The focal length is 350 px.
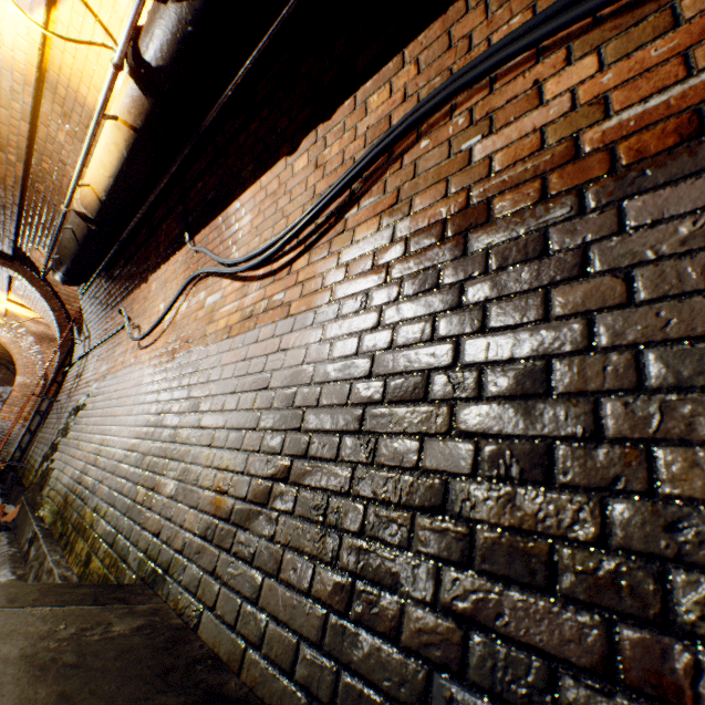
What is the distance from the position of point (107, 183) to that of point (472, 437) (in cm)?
365

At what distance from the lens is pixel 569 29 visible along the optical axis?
3.60 ft

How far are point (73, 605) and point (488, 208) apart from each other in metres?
1.98

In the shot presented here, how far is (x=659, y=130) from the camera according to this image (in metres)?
0.82

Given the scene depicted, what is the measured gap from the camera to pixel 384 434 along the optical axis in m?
1.04

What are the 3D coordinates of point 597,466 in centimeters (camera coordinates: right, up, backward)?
(46, -21, -66)

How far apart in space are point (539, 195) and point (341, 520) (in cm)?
107

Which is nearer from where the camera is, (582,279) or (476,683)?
(476,683)

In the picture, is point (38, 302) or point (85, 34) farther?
point (38, 302)

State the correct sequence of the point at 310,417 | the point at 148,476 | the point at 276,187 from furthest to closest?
1. the point at 276,187
2. the point at 148,476
3. the point at 310,417

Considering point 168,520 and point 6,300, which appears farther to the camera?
point 6,300

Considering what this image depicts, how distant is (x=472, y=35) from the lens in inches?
54.7

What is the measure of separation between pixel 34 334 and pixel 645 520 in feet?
52.1

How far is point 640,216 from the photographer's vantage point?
777mm

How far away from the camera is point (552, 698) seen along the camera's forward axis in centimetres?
57

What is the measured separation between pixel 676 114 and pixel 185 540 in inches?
85.3

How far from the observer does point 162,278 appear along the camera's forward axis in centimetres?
393

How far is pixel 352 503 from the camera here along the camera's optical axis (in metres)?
1.02

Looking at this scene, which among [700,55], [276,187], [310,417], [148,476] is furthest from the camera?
[276,187]

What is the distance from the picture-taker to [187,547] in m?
1.54

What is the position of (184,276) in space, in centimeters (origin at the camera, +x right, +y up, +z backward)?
(-161, 73, -339)

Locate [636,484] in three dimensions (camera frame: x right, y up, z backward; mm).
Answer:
(490, -227, -610)

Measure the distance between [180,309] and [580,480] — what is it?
325 cm
